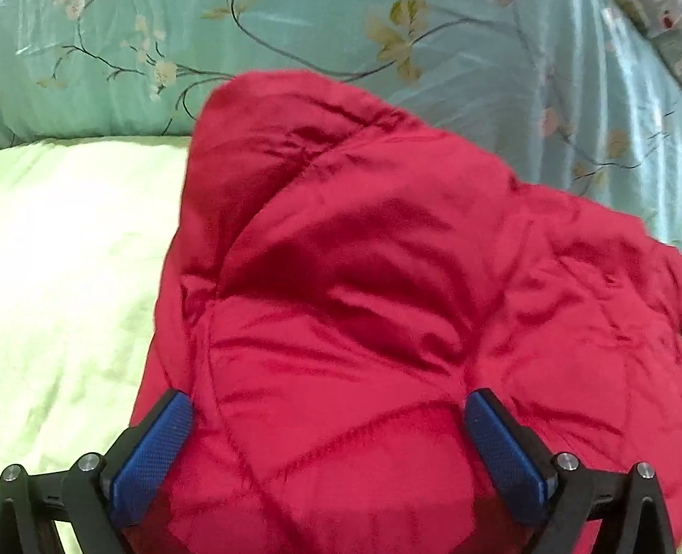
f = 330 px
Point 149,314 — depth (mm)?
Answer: 163 millimetres
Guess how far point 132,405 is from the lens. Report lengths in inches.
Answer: 5.4 inches
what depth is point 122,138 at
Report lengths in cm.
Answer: 22.7 centimetres
